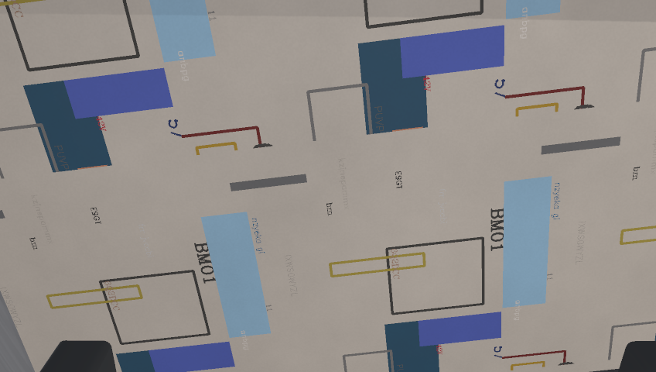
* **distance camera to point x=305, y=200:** 20 cm
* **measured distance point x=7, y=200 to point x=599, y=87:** 23 cm
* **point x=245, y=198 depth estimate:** 20 cm
